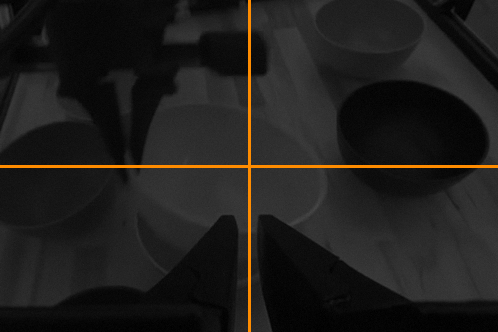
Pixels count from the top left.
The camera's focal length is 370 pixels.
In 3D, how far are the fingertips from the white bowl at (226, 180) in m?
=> The fingertips are 0.21 m from the white bowl at (226, 180).
